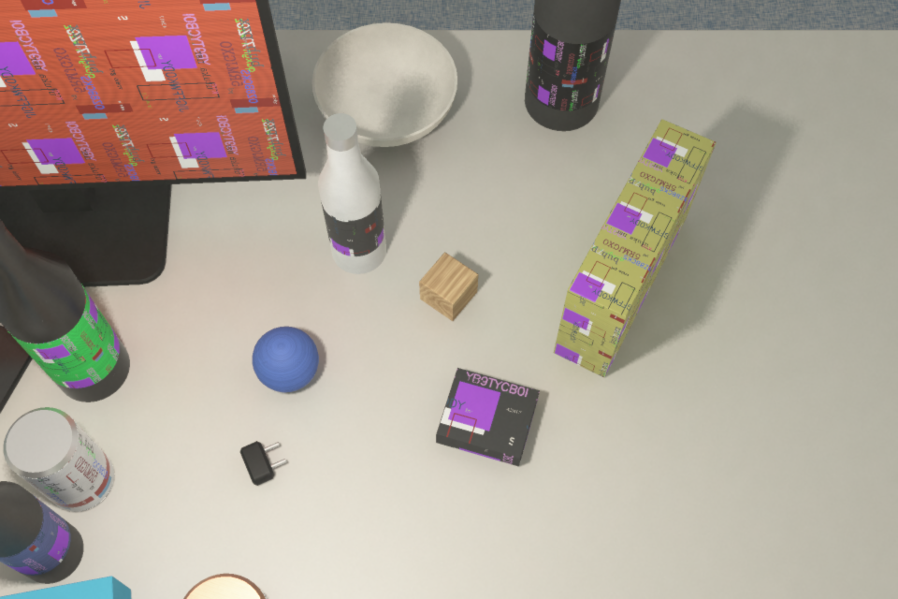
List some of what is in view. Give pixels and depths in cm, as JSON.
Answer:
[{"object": "cube", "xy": [448, 286], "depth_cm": 109.7}, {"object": "box", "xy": [631, 247], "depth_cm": 99.6}]

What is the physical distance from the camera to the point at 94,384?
105.5 centimetres

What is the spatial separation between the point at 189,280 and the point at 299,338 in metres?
0.174

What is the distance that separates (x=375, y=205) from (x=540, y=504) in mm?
335

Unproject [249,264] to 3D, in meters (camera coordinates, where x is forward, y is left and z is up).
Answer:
(1.158, 0.218, 0.038)

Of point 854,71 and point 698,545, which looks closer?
point 698,545

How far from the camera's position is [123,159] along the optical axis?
1072 millimetres

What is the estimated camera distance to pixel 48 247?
3.791ft

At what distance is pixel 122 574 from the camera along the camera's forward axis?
101.2 centimetres

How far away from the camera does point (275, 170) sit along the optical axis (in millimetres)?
1104

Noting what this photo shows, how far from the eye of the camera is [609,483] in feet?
3.449

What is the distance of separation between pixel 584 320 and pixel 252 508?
372mm

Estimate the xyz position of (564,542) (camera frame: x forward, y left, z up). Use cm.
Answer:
(102.6, -11.1, -23.4)

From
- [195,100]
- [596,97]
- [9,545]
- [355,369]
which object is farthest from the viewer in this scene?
[596,97]

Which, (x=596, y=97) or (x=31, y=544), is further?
(x=596, y=97)

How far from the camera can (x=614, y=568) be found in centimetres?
101.5

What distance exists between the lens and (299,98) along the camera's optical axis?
125.4 centimetres

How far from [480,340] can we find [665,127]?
0.287 meters
